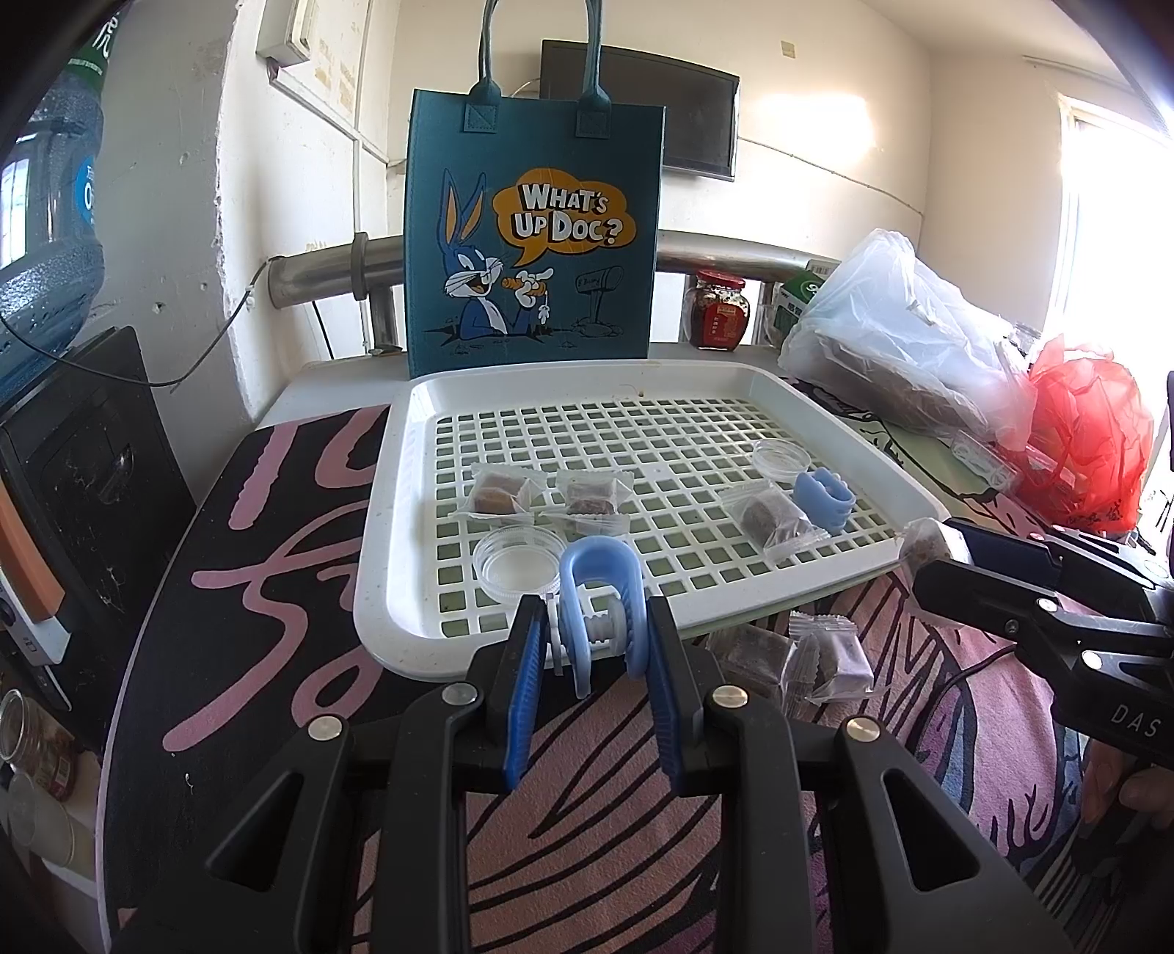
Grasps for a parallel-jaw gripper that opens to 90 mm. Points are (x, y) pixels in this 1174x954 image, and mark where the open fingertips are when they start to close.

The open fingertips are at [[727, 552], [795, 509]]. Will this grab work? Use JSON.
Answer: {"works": true}

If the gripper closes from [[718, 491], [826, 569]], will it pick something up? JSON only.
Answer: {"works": true}

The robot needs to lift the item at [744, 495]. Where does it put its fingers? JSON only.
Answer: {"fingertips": [[705, 501], [833, 560]]}

